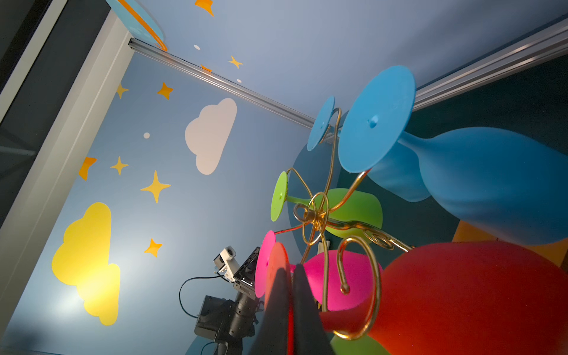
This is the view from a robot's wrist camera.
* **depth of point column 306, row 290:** 8 centimeters.
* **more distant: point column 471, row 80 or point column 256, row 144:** Point column 256, row 144.
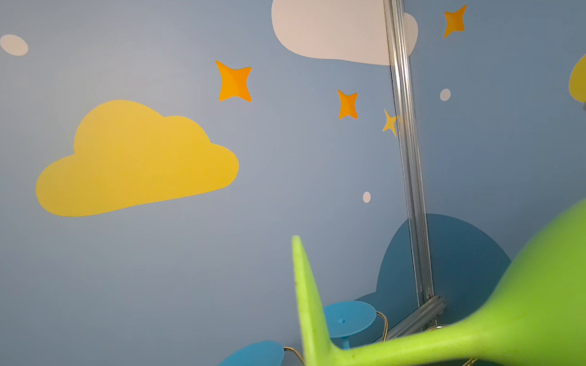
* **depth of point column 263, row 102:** 54 centimeters.
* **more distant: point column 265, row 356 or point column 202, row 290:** Point column 202, row 290.
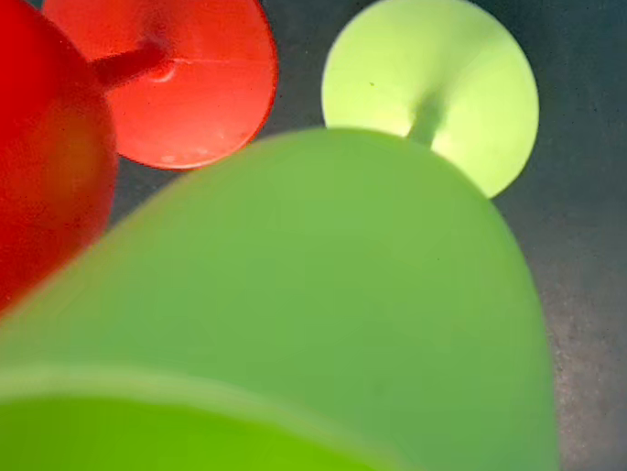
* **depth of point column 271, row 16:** 22 centimeters.
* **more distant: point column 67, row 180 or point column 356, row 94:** Point column 356, row 94.
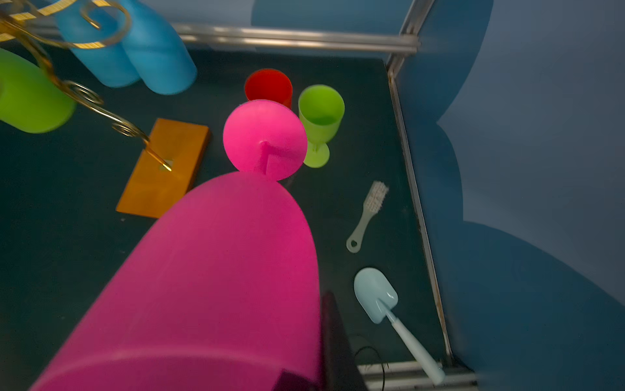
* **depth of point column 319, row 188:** 51 centimeters.
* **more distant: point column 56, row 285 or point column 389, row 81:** Point column 389, row 81.
